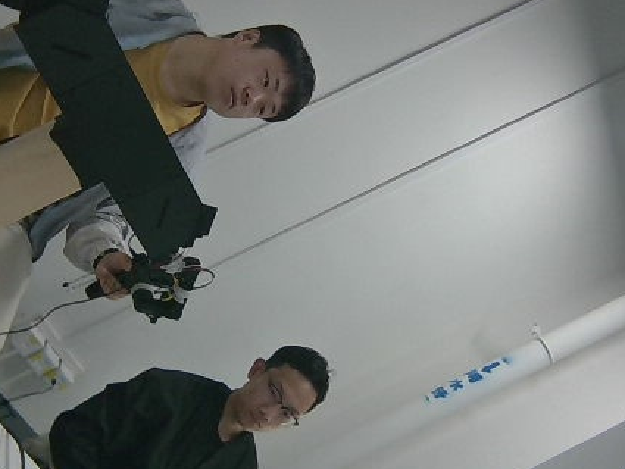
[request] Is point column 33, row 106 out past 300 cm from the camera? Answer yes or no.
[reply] No
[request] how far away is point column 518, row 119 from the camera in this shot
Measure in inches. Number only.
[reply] 107.0
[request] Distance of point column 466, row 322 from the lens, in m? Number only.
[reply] 3.052
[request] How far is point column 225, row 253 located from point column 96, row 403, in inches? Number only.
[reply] 39.2
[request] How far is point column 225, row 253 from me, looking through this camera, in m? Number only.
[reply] 2.653
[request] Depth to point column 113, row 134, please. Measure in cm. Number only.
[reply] 102.9
